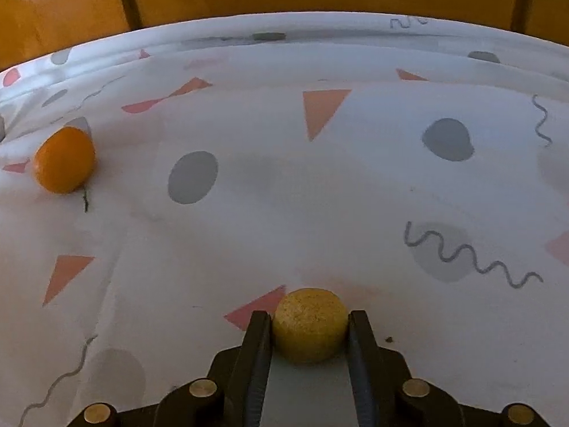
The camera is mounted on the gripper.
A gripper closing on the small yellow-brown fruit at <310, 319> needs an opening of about 2.4 cm.
